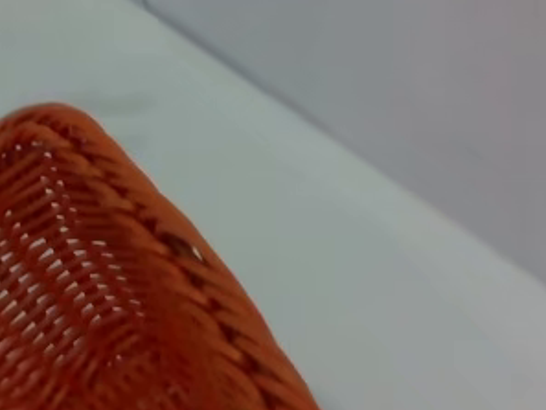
The range from the camera to the spot at pixel (508,148) is 460 mm.
From where the picture was taken, the spot at pixel (407,144) is about 526 mm away.
The Euclidean distance from the spot at pixel (431,155) to the spot at pixel (407,144) measures 17 mm.
